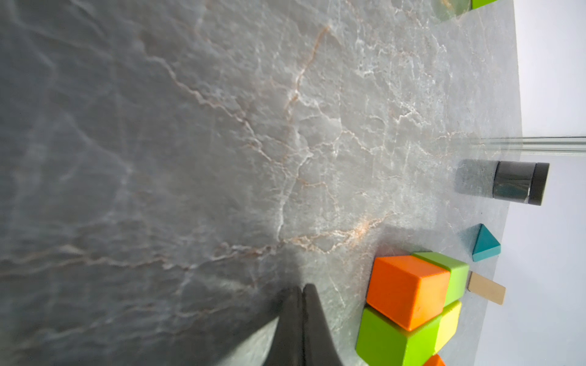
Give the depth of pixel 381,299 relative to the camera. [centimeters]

13.1 centimeters or so.

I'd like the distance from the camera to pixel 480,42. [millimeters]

It's roughly 226 millimeters from the lens.

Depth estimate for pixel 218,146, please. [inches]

I'd say 2.7 inches.

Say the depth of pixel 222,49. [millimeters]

It's 66 millimeters away.

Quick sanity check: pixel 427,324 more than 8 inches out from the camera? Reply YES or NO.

NO

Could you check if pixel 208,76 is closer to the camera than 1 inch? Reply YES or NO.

NO

